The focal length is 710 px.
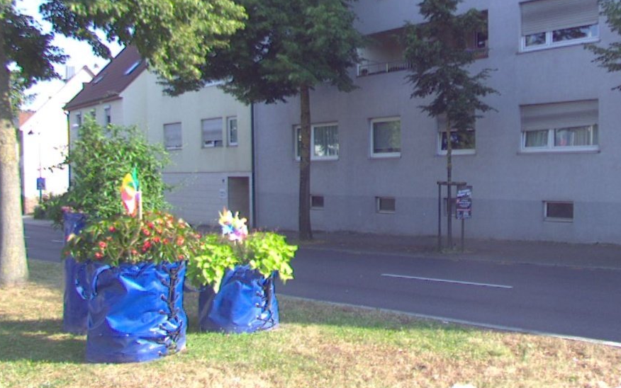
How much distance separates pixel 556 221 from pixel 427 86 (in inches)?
194

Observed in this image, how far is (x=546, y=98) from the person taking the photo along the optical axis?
59.3ft

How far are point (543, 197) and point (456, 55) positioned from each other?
4383mm

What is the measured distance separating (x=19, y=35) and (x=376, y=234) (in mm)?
13713

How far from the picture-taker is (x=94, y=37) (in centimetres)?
1188

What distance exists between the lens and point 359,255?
1905 centimetres

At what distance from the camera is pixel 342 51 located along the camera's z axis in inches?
748

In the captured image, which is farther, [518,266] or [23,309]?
[518,266]

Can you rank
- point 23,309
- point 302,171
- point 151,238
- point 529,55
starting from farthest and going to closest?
point 302,171
point 529,55
point 23,309
point 151,238

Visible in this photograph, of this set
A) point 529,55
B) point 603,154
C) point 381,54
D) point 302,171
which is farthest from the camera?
point 381,54

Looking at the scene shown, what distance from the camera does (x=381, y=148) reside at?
23.9 metres

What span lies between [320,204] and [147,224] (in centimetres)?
2083

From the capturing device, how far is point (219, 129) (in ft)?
103

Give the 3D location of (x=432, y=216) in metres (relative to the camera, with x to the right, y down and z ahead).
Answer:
(3.77, 0.67, 21.48)

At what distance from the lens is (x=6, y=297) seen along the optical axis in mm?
10111

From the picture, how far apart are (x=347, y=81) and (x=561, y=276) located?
10.6 metres

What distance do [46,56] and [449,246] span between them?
10.3m

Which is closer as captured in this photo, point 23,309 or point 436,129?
point 23,309

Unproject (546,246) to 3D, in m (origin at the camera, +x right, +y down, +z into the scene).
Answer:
(6.19, 1.34, 17.93)

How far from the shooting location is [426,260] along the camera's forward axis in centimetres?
1705

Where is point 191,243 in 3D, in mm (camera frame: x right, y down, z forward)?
(-1007, 414, 6334)

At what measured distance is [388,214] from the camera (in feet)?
76.3

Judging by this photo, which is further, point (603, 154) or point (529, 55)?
point (529, 55)
